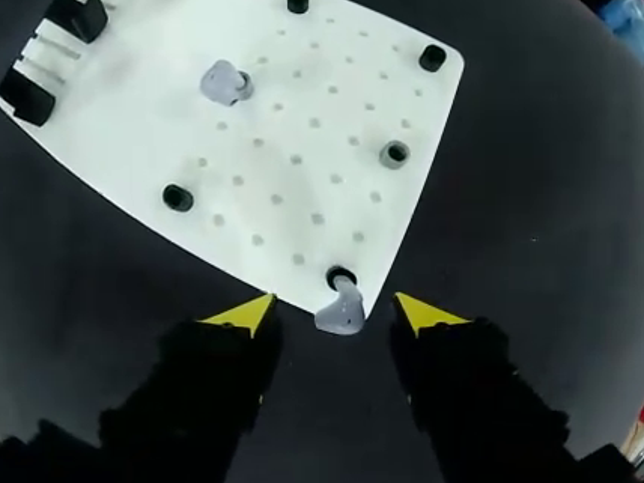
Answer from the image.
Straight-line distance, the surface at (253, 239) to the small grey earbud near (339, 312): 5.2cm.
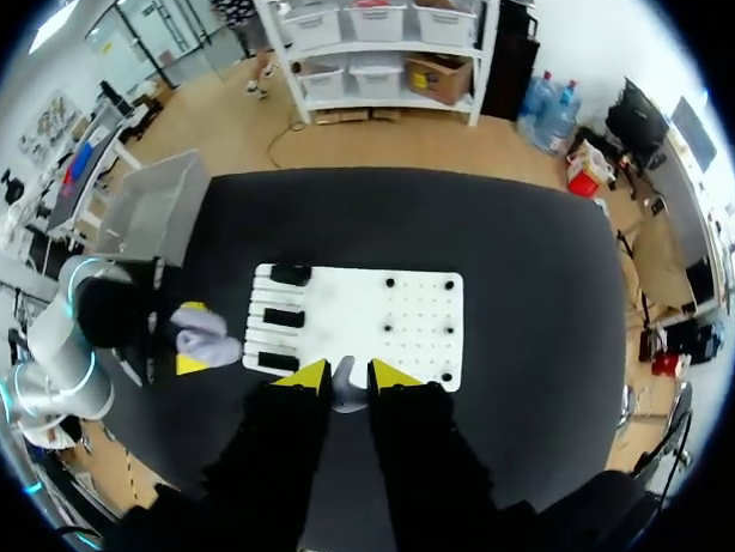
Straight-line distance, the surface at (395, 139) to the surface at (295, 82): 72.8cm.
